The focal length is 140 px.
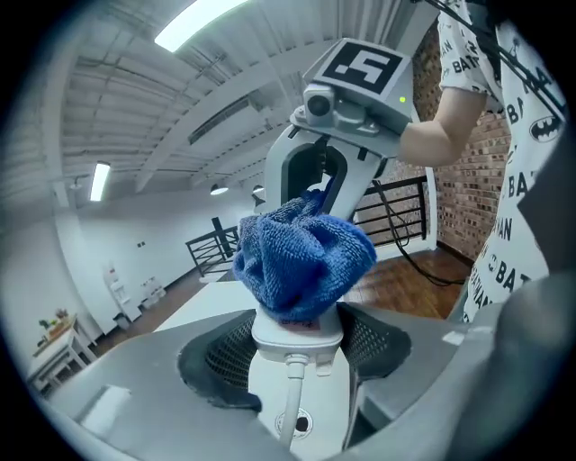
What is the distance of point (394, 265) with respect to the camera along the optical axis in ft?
4.732

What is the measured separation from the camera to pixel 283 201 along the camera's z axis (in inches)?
5.03

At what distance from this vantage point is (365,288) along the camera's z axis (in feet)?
4.300

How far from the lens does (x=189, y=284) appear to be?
280.7 centimetres

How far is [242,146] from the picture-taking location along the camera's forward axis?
321.4 centimetres

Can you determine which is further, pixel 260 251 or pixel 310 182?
pixel 310 182

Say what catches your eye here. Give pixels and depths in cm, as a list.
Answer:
- bunched cloth (301, 256): 8.6 cm
- power strip (295, 347): 4.8 cm

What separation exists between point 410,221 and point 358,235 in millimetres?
2167

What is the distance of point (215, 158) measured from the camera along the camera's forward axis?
3.419 m

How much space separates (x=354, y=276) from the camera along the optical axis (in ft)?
0.275

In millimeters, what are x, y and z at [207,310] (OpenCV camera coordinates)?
(-384, 356, 512)

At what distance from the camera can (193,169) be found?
136.30 inches

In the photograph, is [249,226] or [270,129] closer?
[249,226]

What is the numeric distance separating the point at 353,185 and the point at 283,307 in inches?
4.66

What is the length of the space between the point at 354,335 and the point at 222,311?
0.614 meters

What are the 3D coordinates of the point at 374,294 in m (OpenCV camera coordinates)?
(0.840, 0.632, 1.174)

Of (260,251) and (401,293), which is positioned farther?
(401,293)

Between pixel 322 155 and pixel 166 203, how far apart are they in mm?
4872
